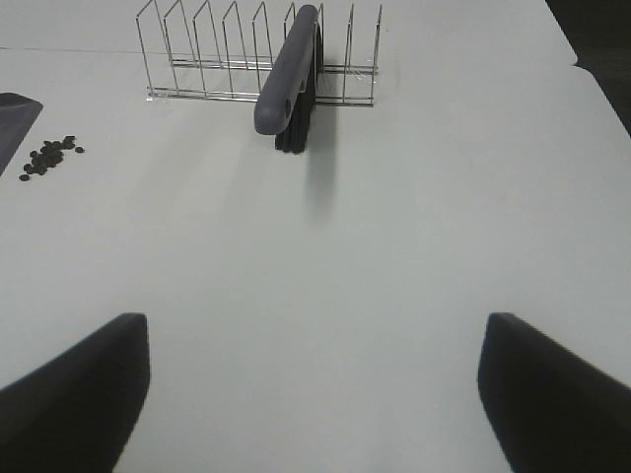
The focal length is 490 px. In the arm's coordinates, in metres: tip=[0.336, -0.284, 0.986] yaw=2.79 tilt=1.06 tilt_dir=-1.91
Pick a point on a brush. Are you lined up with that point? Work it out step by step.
Brush: pixel (286, 85)
Where the gripper would land if lowered vertically: below the image
Gap right in the image: about -0.023 m
Gap up in the image: about 0.319 m
Image right, in the arm's axes = (cos(yaw), sin(yaw)) = (cos(2.79), sin(2.79)) = (-0.939, 0.344)
Image up, in the arm's axes = (-sin(yaw), cos(yaw)) = (-0.344, -0.939)
Move = gap right * image right + gap up * image up = -0.023 * (-0.939, 0.344) + 0.319 * (-0.344, -0.939) = (-0.088, -0.307) m
New position = tip + move = (0.336, -0.284) + (-0.088, -0.307) = (0.248, -0.591) m
Distance to move = sqrt((-0.088)^2 + (-0.307)^2) = 0.319 m
Lined up (within 0.02 m)? 0.319 >= 0.02, so no
